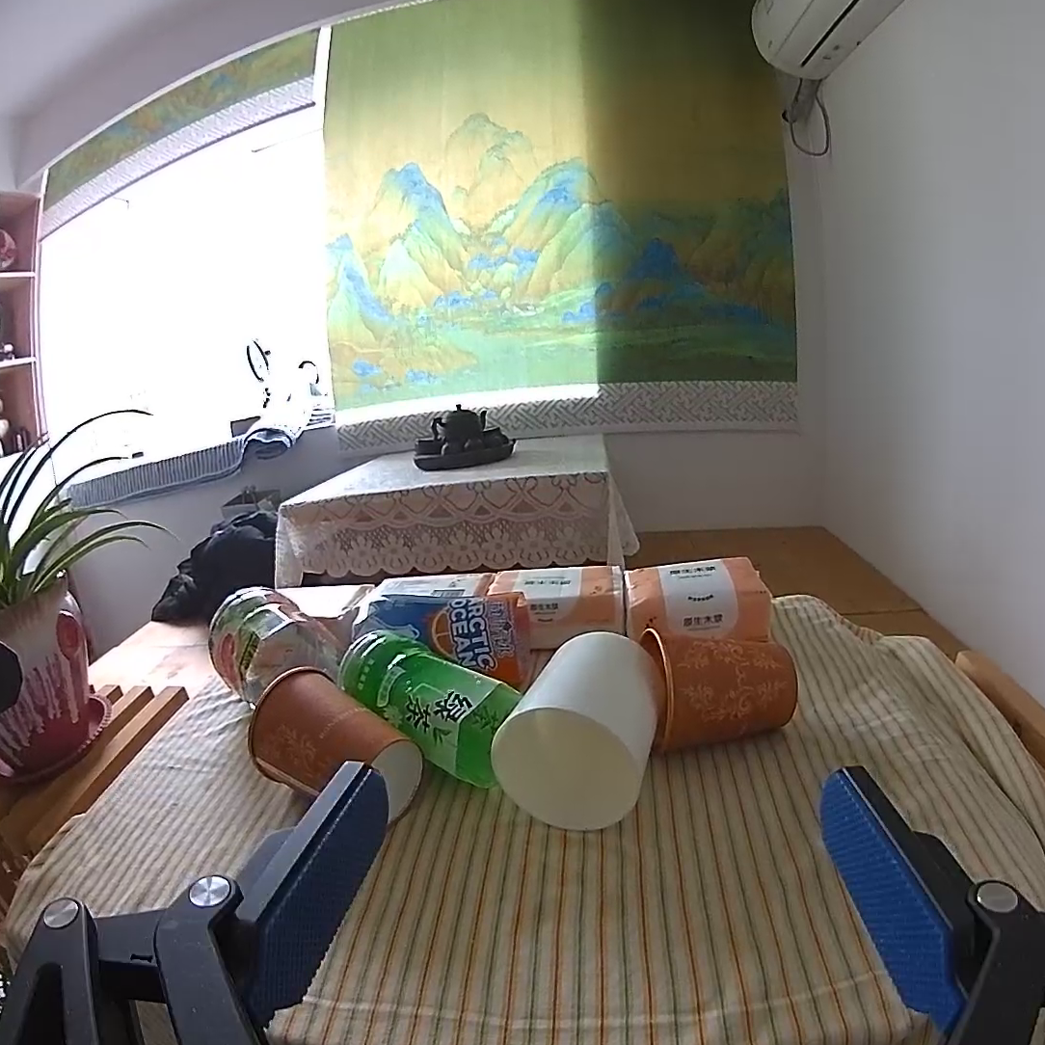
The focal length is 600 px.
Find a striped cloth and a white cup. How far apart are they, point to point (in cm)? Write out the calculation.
Striped cloth: at (561, 979), depth ~ 20.5 cm
White cup: at (576, 743), depth ~ 26.6 cm
Offset in the image plane ~ 8.8 cm
Depth offset = 26.6 - 20.5 = 6.1 cm
Distance = sqrt(offset in the image plane**2 + depth offset**2) = sqrt(8.8**2 + 6.1**2) = 10.7 cm
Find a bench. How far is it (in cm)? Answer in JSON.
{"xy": [600, 951], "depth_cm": 21.9}
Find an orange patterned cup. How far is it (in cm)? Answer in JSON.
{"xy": [720, 695], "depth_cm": 32.1}
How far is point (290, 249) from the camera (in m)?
2.017
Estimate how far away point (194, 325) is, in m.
2.107
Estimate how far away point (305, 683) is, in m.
0.304
